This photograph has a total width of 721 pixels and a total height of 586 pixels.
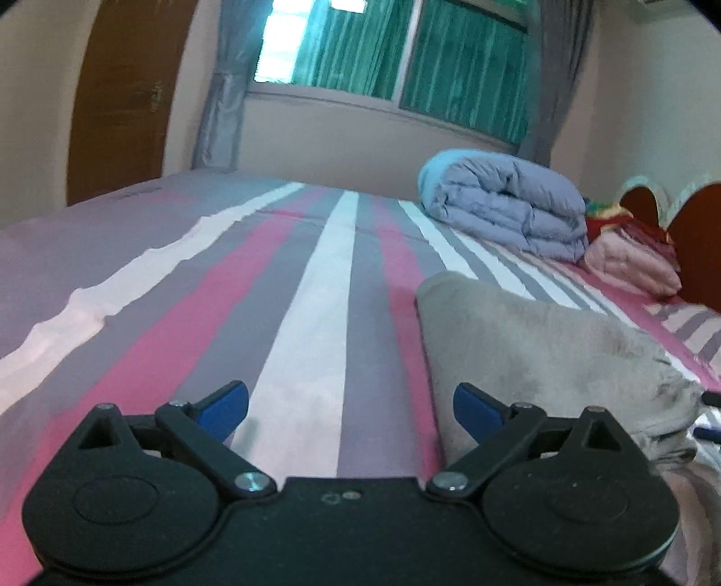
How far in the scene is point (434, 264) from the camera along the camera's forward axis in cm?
49.1

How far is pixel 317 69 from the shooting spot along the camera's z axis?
4.577 feet

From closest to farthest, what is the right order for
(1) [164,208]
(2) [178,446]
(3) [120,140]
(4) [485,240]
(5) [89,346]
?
(2) [178,446] < (5) [89,346] < (1) [164,208] < (4) [485,240] < (3) [120,140]

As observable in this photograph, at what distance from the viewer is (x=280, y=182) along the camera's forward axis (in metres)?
1.043

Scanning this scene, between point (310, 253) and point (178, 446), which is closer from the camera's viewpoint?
point (178, 446)

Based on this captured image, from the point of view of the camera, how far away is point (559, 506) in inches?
1.79

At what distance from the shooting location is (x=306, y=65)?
1.381 m

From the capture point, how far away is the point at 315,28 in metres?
1.289

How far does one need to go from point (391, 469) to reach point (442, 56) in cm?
190.9

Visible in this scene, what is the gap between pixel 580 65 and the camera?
1242 millimetres

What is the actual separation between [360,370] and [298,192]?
2.573 feet

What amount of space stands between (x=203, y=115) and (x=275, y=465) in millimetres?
1595

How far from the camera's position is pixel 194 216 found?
1.610 feet

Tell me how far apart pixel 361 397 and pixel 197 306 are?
0.155 meters

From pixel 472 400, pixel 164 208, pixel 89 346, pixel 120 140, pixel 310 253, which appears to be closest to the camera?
pixel 472 400

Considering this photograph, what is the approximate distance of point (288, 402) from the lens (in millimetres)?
182

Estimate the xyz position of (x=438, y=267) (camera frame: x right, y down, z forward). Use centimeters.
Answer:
(12.2, -5.4, 48.2)

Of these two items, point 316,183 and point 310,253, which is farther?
point 316,183

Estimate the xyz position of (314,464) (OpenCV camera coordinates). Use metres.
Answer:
(-0.019, 0.075, 0.146)

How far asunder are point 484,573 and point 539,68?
201.8 cm

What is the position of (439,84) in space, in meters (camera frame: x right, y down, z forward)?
(0.441, -1.150, 1.443)

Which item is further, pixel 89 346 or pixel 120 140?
pixel 120 140

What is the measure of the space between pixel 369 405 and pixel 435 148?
1.652 metres
